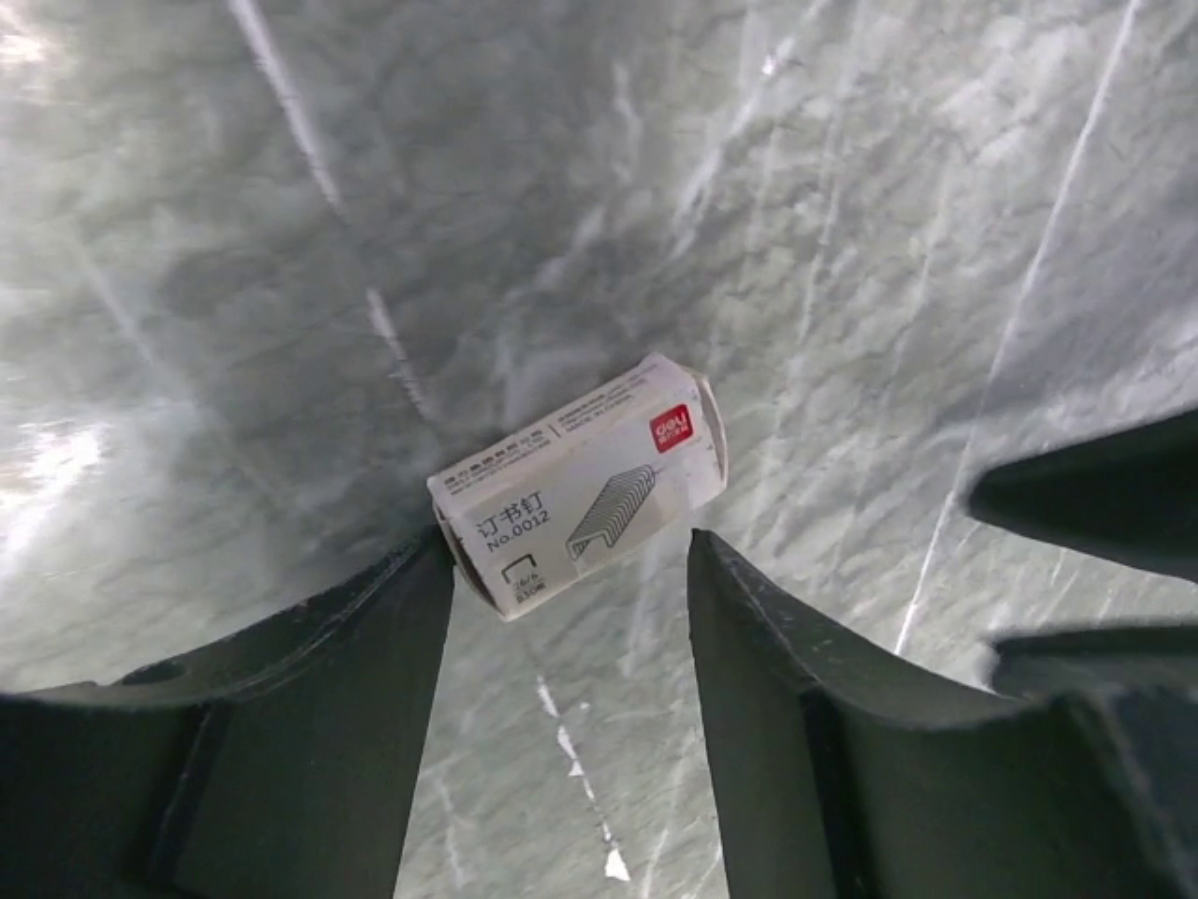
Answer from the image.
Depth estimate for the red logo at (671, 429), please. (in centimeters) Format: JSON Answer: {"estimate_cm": 14.4}
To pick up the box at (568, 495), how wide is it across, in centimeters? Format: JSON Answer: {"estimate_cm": 3.2}
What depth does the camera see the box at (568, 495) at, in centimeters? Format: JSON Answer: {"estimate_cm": 13.9}
